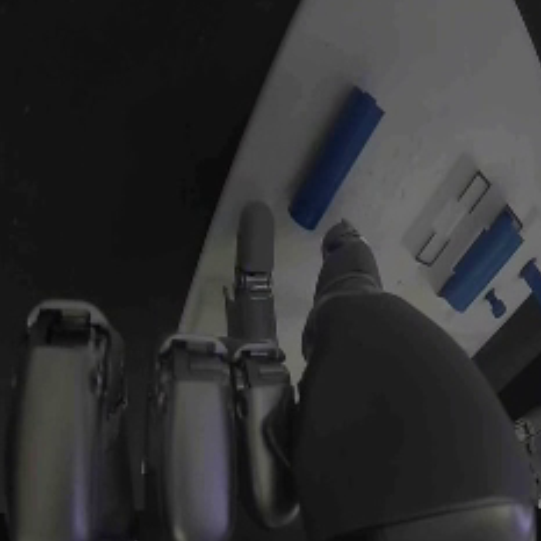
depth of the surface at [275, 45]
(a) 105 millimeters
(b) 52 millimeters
(a) 105 millimeters
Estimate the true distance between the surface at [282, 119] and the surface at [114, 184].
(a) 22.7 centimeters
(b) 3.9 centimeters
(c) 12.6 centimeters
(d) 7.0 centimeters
(d) 7.0 centimeters
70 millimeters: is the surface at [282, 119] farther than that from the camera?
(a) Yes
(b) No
(a) Yes
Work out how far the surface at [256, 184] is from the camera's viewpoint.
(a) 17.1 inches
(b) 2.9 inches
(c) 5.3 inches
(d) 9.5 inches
(c) 5.3 inches
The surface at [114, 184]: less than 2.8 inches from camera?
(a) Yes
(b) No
(b) No
